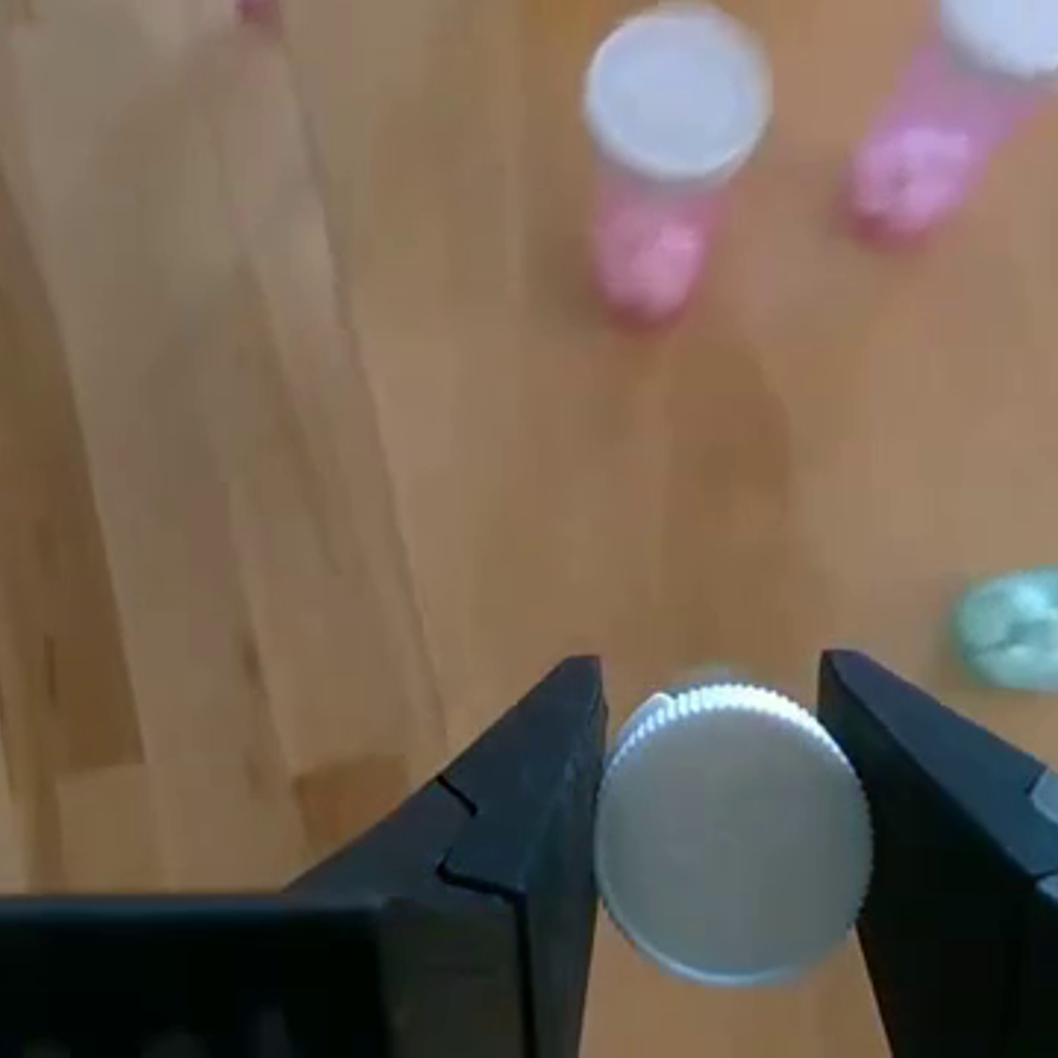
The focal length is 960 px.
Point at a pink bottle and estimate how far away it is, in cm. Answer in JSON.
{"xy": [1000, 48], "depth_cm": 14.3}
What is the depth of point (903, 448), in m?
0.197
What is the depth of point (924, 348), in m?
0.201
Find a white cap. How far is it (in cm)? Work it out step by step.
Position in the image: (733, 836)
Endpoints: (733, 686), (733, 983)
Span in the image = 983 - 686 = 297 px
Physical span ≈ 2.6 cm
Depth = focal length × physical span / span in the image = 960 × 2.6 / 297 = 8.4 cm
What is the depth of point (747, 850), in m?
0.086
